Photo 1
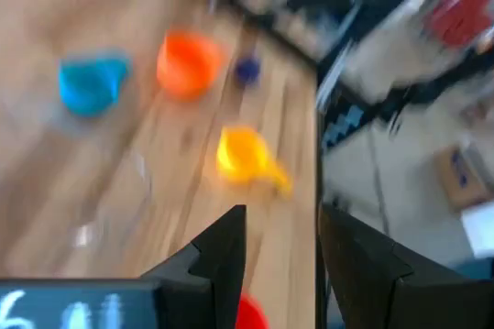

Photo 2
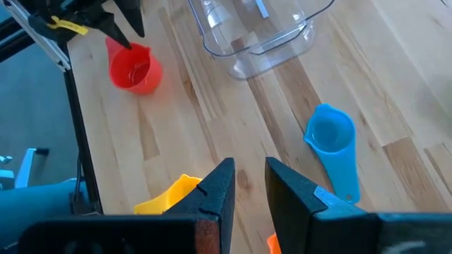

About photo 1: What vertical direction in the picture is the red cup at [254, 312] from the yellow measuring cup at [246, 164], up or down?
down
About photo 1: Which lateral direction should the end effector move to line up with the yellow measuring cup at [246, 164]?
left
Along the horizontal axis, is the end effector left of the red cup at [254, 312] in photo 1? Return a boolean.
False
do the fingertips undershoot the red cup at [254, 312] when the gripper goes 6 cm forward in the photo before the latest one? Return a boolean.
True
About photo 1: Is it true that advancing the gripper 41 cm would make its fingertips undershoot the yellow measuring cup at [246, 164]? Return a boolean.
False
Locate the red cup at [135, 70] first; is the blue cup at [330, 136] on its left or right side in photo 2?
right
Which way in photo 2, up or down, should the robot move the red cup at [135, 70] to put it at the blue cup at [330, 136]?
down
